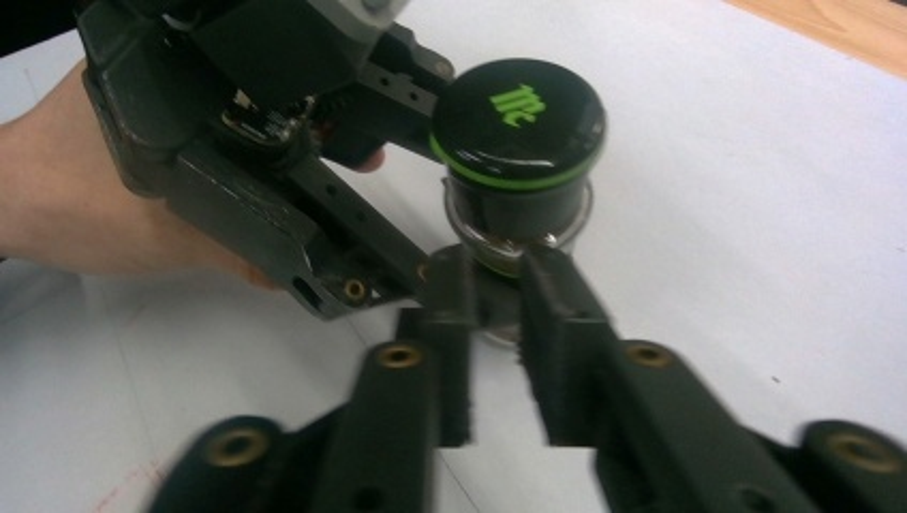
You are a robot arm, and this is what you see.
the black cap at (518, 118) physical width	3.8 cm
the black cap at (518, 118) camera depth	10.3 cm
